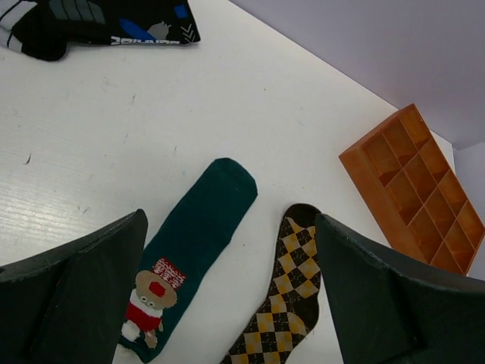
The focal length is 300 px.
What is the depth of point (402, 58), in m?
0.59
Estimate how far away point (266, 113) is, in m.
0.50
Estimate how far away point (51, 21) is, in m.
0.35
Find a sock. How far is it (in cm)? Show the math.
Pixel: (198, 229)
Edge pixels: (124, 346), (238, 164)
Size in pixels = sqrt((238 - 124)**2 + (346 - 164)**2) = 215 px
True size ~ 26.2 cm
Distance = focal length * true size / size in pixels = 300 * 26.2 / 215 = 36.6 cm
